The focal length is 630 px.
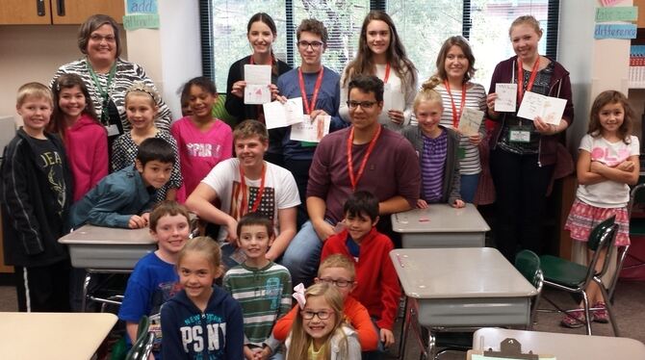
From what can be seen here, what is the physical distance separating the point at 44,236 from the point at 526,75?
2896 millimetres

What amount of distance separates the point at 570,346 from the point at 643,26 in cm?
304

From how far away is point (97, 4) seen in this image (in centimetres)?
432

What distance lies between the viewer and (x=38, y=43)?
486cm

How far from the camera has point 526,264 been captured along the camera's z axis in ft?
9.12

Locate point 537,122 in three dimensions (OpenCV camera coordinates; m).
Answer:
(1.27, -0.34, 3.73)

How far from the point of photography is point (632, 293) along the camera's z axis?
432 centimetres

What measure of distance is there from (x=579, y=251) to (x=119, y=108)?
3034 millimetres

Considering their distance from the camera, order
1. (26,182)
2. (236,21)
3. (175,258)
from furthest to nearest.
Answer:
(236,21)
(26,182)
(175,258)

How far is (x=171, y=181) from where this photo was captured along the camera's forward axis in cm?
342

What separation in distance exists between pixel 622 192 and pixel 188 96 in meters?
2.64

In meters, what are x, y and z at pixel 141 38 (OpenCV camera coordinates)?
(-1.21, -0.94, 4.23)

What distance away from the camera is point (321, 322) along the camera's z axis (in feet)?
7.92

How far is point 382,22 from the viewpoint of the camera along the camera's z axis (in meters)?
3.63

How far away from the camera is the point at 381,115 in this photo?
3.71 m

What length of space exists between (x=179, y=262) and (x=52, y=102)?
1.47 meters

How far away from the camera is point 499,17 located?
4.93 metres

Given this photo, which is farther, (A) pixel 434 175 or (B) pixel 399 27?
(B) pixel 399 27

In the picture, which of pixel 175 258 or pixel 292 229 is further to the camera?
pixel 292 229

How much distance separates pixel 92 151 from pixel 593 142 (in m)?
2.93

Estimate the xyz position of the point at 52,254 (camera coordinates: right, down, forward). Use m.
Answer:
(-1.40, 0.39, 3.27)

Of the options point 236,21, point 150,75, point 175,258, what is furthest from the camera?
point 236,21
